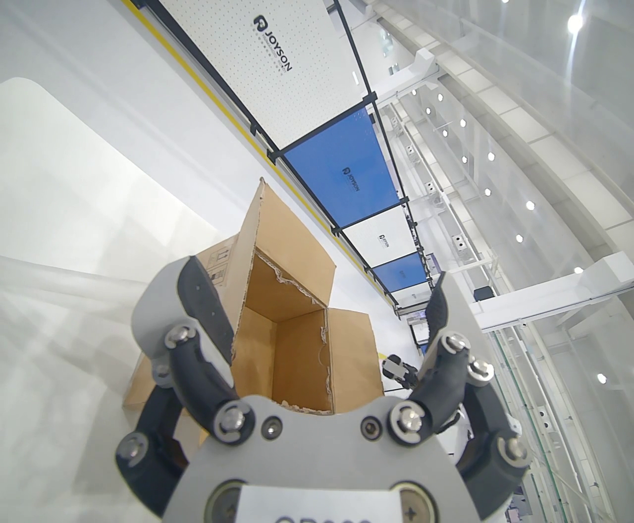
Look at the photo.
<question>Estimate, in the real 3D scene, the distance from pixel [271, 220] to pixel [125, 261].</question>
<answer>0.246 metres</answer>
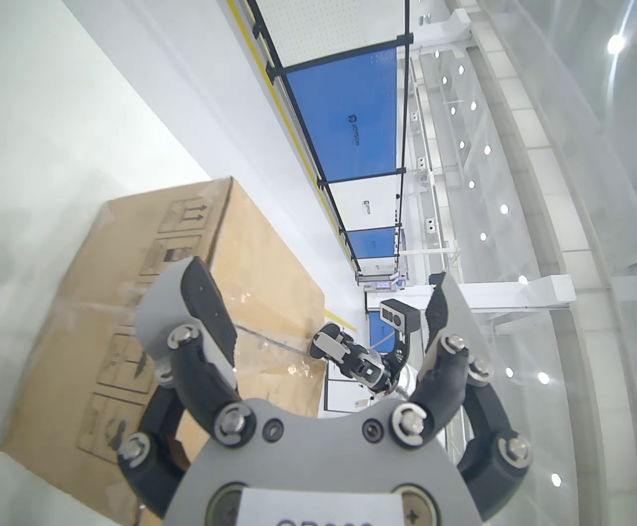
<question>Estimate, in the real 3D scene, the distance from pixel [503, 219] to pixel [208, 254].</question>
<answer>6.747 metres</answer>
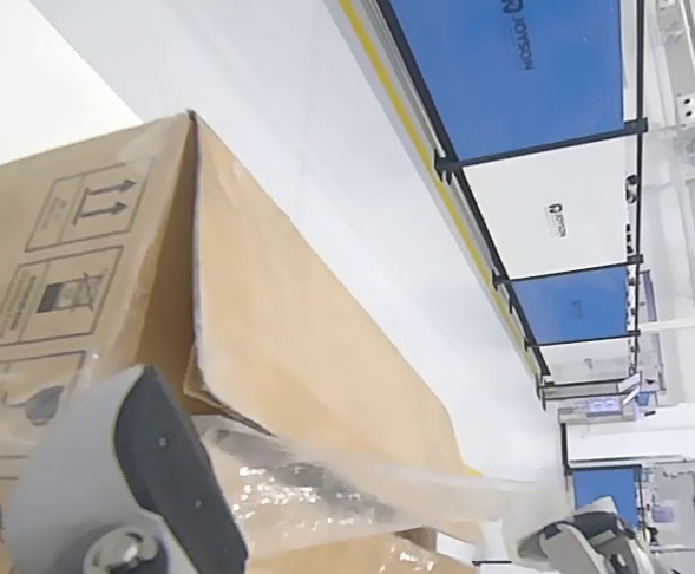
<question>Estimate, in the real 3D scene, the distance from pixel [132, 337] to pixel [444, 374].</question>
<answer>2.790 metres</answer>
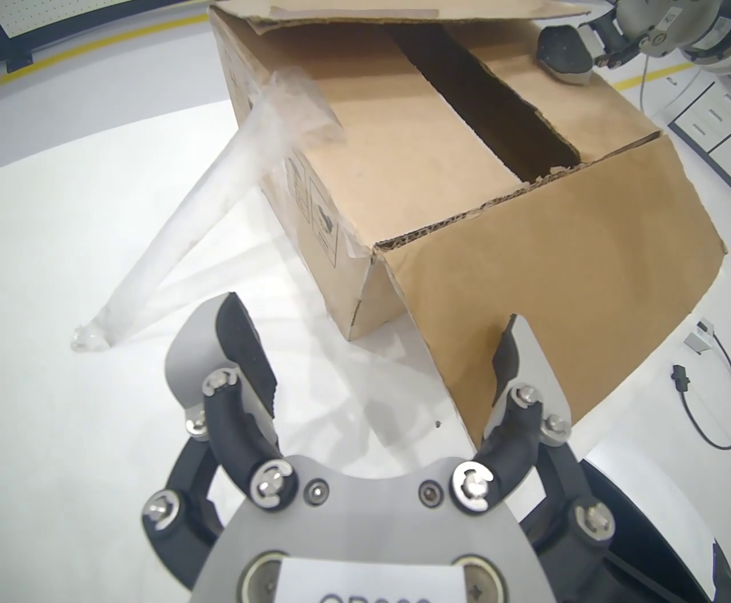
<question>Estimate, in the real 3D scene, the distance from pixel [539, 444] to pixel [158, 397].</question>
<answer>0.279 metres</answer>
